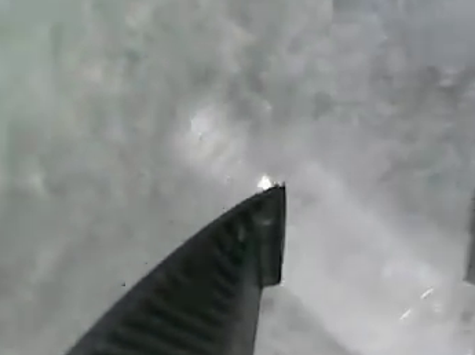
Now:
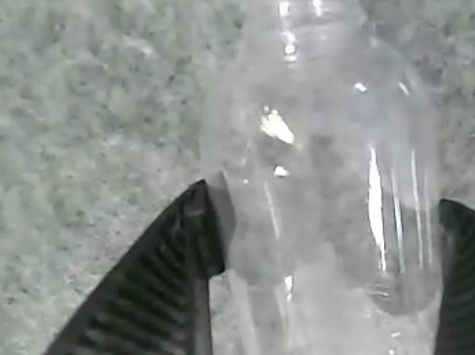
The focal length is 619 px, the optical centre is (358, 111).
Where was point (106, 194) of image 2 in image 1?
[192, 194]
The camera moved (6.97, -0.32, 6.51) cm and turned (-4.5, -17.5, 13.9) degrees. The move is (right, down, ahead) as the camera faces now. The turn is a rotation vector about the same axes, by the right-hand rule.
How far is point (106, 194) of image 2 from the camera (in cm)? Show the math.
In image 1: (192, 194)
Lens distortion: small
Without the rotation = (192, 194) rotated by (4.5, 17.5, -13.9) degrees = (402, 157)
Shift in x = 402 - 106 = 296 px
Pixels from centre = 402 - 358 = 44 px
Depth = (focal length * move right - pixels from centre * move ahead) / shift = (619 * 6.97 - 44 * 6.51) / 296 = (4314.43 - 286.44) / 296 = 4027.99 / 296 = 13.6 cm
